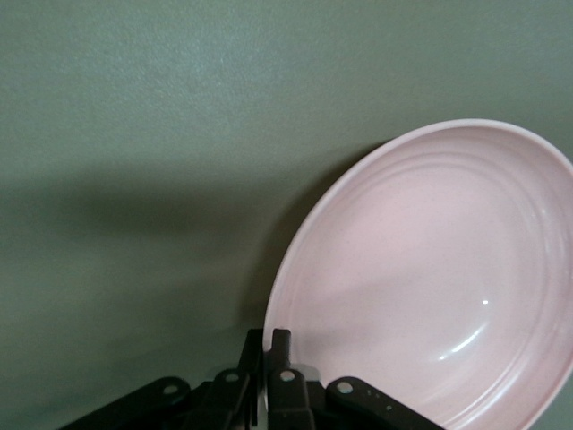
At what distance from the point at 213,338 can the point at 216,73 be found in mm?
115

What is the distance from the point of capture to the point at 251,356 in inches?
5.28

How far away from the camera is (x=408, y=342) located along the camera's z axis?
191mm

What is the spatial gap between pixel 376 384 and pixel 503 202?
11.9cm

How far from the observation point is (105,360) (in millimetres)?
148

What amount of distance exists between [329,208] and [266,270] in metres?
0.041

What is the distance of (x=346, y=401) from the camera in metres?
0.102

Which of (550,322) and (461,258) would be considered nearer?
(461,258)

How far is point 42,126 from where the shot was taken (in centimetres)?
12.4

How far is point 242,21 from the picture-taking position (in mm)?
136

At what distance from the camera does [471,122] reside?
152mm

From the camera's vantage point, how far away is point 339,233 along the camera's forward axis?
16.2cm

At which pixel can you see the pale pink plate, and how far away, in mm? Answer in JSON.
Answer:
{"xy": [429, 279], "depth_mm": 185}

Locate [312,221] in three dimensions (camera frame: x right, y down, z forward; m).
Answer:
(0.010, 0.001, 0.149)

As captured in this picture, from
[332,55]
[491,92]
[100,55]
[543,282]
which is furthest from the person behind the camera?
[543,282]

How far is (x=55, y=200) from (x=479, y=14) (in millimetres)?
204

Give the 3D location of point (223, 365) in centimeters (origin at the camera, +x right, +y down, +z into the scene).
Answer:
(-3.1, 7.0, 16.4)

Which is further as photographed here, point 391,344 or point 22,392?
point 391,344
